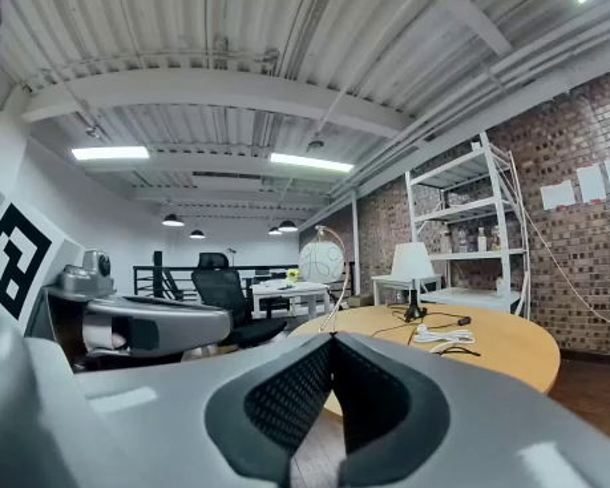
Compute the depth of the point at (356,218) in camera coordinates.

about 12.0 feet

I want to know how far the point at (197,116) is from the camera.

about 6.8 feet

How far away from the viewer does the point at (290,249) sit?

about 16.7 feet

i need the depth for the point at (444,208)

about 6.2 feet

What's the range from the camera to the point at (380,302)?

about 9.5 feet

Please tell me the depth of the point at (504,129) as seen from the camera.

about 3.7 feet

